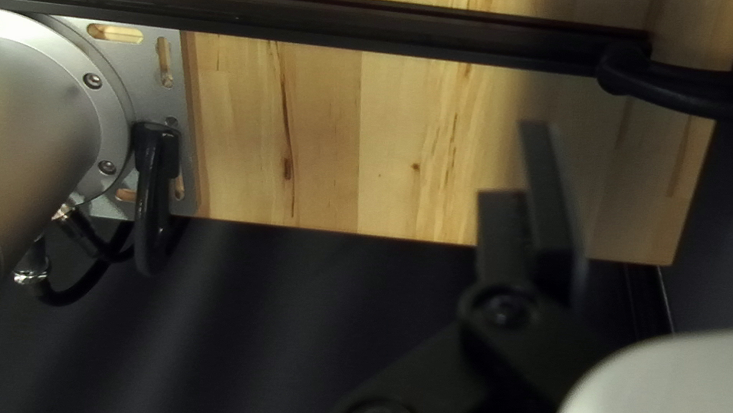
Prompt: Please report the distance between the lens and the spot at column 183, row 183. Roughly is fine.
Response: 0.49 meters

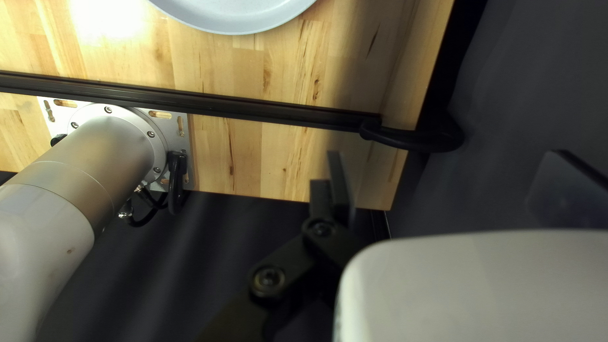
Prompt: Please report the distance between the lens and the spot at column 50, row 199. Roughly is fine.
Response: 0.29 meters

